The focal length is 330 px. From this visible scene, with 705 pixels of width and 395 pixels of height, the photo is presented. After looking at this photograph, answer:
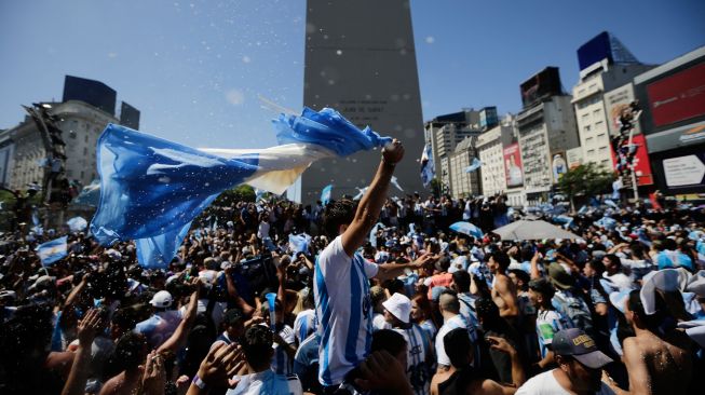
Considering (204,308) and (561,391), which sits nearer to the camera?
(561,391)

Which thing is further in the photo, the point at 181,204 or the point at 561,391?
the point at 181,204

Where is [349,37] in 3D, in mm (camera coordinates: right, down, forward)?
(-208, -10281, 21016)

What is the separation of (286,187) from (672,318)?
345 centimetres

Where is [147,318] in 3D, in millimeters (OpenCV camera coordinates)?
(-2214, 1311, 3537)

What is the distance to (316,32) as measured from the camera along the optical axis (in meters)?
20.8

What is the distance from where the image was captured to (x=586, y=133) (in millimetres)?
63781

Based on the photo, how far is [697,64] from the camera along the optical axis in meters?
39.5

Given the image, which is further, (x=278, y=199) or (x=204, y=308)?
(x=278, y=199)

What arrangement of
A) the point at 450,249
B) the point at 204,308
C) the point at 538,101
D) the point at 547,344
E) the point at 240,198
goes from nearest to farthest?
the point at 547,344 < the point at 204,308 < the point at 450,249 < the point at 240,198 < the point at 538,101

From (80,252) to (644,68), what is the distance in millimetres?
87068

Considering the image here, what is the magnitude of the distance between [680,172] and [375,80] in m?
44.3

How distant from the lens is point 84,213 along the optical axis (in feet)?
171

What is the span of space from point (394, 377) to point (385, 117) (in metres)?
20.4

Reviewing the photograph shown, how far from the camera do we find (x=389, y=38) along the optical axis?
2148cm

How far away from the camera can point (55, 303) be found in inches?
207

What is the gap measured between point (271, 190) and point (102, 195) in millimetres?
1366

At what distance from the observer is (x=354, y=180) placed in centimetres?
1922

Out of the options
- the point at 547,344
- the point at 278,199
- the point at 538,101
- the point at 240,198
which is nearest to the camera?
the point at 547,344

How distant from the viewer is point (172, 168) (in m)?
2.74

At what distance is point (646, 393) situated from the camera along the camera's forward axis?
2367mm

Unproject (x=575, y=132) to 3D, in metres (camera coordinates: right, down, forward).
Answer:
(49.91, -14.59, 73.19)

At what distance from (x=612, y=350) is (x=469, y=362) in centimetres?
312
